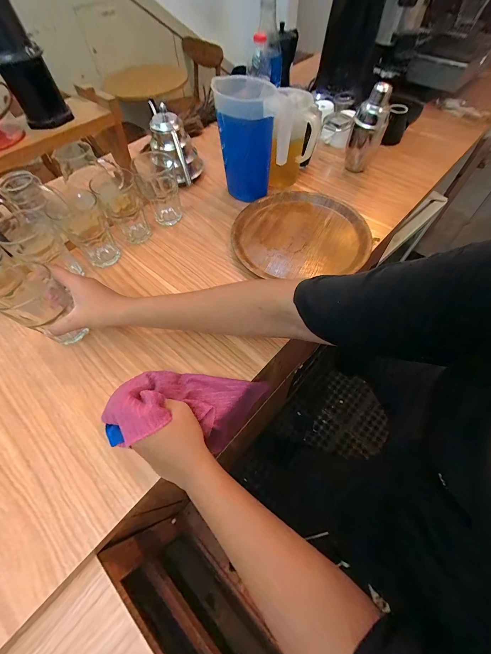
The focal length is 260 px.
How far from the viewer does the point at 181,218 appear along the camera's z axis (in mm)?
631

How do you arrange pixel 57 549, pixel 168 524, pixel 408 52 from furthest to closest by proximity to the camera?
1. pixel 408 52
2. pixel 168 524
3. pixel 57 549

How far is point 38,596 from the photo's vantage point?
300 mm

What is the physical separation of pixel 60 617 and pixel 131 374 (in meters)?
0.296

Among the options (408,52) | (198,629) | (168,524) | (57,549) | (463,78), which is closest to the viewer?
(57,549)

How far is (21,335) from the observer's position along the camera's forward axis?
0.470m

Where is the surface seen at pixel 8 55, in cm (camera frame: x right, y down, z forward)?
(-36.8, -42.1, 40.4)

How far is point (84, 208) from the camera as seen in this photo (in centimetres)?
58.7

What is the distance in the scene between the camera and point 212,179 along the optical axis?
0.717m

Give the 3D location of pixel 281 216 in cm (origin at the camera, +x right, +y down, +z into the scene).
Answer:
(8.4, -25.9, 61.0)

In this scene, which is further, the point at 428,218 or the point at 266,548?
the point at 428,218

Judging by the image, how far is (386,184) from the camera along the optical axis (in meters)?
0.668

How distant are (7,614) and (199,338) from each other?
0.394 meters

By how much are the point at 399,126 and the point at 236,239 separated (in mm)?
603

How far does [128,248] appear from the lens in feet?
1.915

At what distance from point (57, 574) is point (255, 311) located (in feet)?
1.312

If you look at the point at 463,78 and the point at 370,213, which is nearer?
the point at 370,213

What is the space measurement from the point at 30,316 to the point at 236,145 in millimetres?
520

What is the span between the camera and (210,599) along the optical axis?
62.6 cm

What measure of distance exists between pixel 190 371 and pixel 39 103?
0.533 meters

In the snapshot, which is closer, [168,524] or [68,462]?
[68,462]

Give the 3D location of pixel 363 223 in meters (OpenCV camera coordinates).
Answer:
(0.262, -0.229, 0.578)

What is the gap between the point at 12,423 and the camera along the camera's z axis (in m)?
0.396
